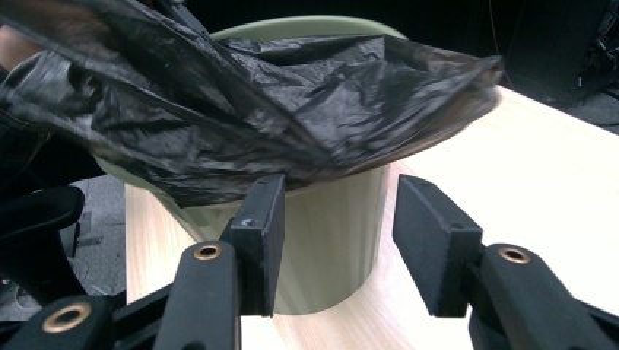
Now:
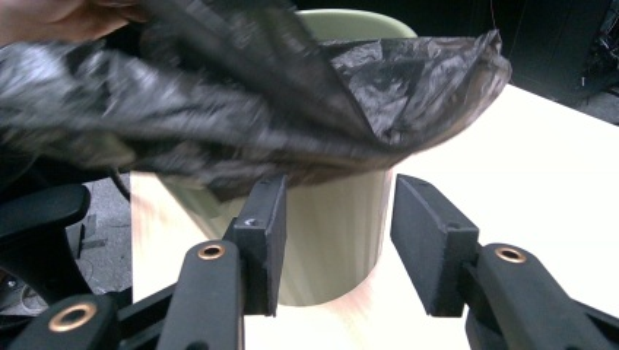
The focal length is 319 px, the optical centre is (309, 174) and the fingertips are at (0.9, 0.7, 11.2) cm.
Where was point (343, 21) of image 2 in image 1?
[335, 26]
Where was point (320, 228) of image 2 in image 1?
[316, 229]
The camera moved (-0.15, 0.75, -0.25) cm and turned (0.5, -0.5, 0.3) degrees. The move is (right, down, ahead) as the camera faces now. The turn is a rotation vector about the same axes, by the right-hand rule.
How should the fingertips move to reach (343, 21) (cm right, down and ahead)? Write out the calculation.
Same point in image 1: (335, 26)
Lens distortion: small
Corrected for the turn = (335, 26) rotated by (-0.5, 0.5, -0.3) degrees = (337, 29)
Disparity in y = 29 - 21 = 8 px, too small to triangulate
Depth by eye ≈ 27.5 cm
Right of the camera ≈ 3.0 cm
Down from the camera ≈ -13.4 cm
Offset = (right, down, depth) - fingertips = (3.0, -13.4, 27.5) - (0.9, 0.7, 11.2) = (2.1, -14.1, 16.3) cm
Would closing now pinch that exact spot? no
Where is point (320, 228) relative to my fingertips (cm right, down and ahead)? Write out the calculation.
Same point in image 1: (316, 229)
Lens distortion: small
Corrected for the turn = (316, 229) rotated by (-0.5, 0.5, -0.3) degrees = (319, 232)
Disparity in y = 232 - 228 = 4 px, too small to triangulate
Depth by eye ≈ 21.5 cm
Right of the camera = (x - centre x) × depth / focal length = (320 - 309) × 21.5 / 319 = 0.7 cm
Down from the camera = (y - centre y) × depth / focal length = (228 - 174) × 21.5 / 319 = 3.6 cm
Offset = (right, down, depth) - fingertips = (0.7, 3.6, 21.5) - (0.9, 0.7, 11.2) = (-0.2, 2.9, 10.3) cm
Would closing now pinch that exact spot? no
